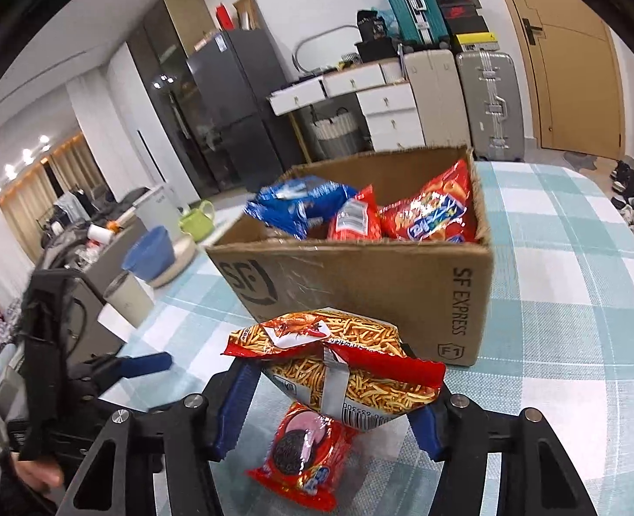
The surface at <304, 75> or the shrimp-stick bag located at <335, 365>, farther from camera? Reply in plain English.
The surface at <304, 75>.
Taking depth into account, what's the distance between the shrimp-stick bag located at <335, 365> and the SF cardboard box located at <357, 278>? Answer in millimeters. Reply in plain English.
My estimate is 73 mm.
Order the surface at <246, 378> and the SF cardboard box located at <357, 278> by distance to the camera: which is closest? Reply in plain English.
The surface at <246, 378> is closer.
Tell me the distance between the cookie packet located at <305, 456> and the surface at <107, 192>. Answer in millimeters. Reply in plain English.
It comes to 4168 mm.
Which is farther away in this picture, the cookie packet located at <305, 456> or the surface at <463, 81>? Reply in plain English.
That's the surface at <463, 81>.
what depth is the surface at <105, 316> at
Answer in millimeters. Reply in plain English.
Approximately 785 mm.
Report the depth value at the surface at <330, 492>. Answer in millimeters. Reply in plain English.
The depth is 116 mm.
What's the depth to the surface at <180, 112>? Answer in millimeters. Reply in plain English.
Somewhere near 2802 mm.
